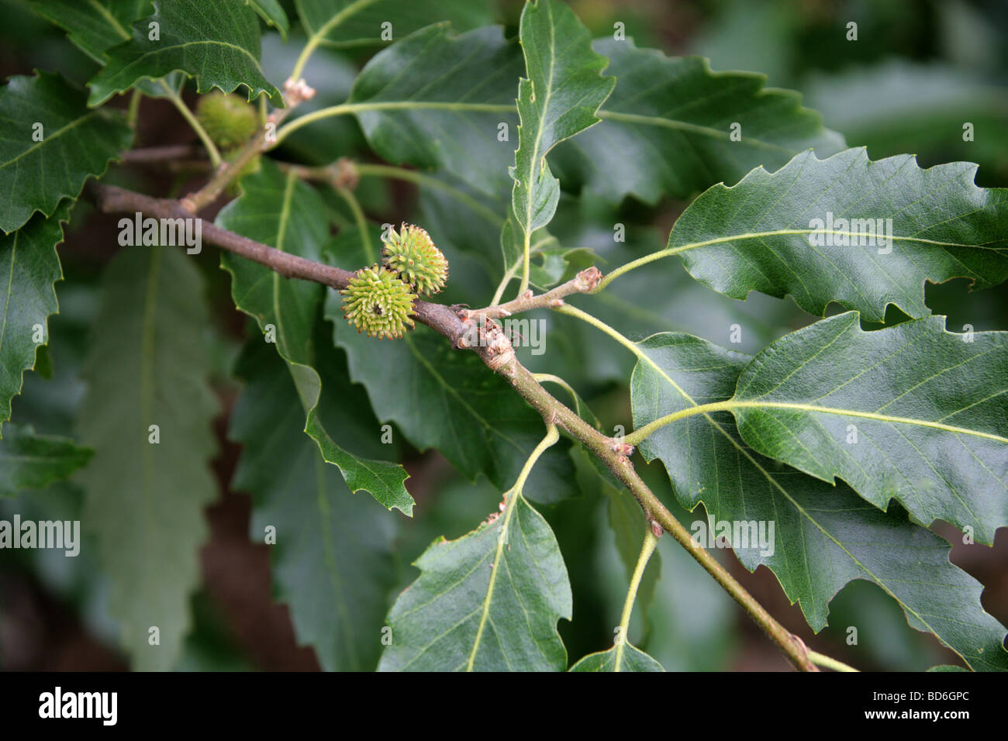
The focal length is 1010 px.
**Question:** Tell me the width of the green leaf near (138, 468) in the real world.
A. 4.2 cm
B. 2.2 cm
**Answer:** A

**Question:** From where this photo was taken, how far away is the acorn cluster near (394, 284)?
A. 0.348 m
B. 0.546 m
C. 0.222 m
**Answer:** C

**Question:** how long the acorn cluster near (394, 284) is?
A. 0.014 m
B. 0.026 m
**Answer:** B

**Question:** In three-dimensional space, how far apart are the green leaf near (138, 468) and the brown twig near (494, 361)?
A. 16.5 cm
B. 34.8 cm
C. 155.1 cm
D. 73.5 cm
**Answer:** A

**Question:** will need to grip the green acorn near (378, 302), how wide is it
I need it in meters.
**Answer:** 0.016 m

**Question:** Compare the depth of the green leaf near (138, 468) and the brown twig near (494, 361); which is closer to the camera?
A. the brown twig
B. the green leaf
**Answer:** A

